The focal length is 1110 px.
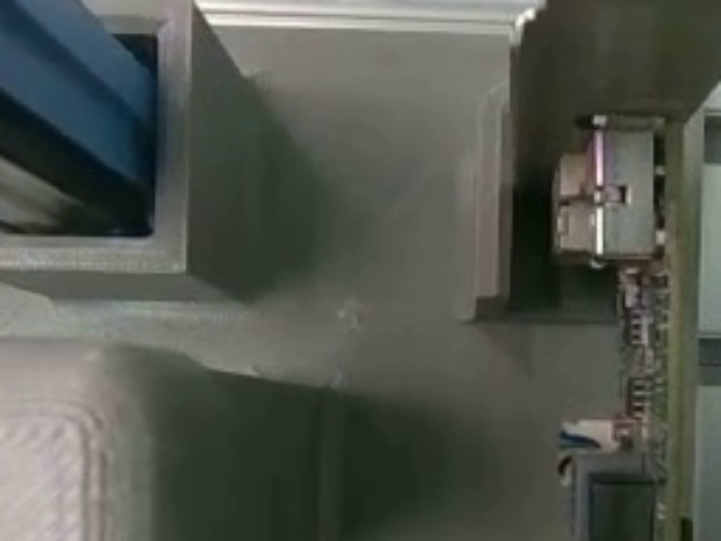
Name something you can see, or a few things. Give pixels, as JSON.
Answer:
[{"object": "gpu", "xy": [643, 401]}]

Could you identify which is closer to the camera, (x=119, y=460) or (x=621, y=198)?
(x=119, y=460)

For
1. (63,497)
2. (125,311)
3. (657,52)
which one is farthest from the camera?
(125,311)

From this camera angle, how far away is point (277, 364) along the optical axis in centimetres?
19.5

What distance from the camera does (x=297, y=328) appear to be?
0.195 metres

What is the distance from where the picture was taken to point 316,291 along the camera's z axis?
0.642 ft

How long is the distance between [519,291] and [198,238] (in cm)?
5.2

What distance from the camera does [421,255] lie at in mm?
195

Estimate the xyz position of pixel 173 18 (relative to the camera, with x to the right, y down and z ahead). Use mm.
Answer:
(-25, -34, 163)

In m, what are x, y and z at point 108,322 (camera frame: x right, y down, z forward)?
(-0.042, 0.009, 0.197)

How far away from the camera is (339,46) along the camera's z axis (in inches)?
7.91

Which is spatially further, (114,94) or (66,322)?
(66,322)

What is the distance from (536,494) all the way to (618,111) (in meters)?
0.097

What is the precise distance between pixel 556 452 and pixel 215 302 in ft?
0.210

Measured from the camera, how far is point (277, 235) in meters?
0.198

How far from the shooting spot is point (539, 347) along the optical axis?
0.627 ft

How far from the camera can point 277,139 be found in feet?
0.656
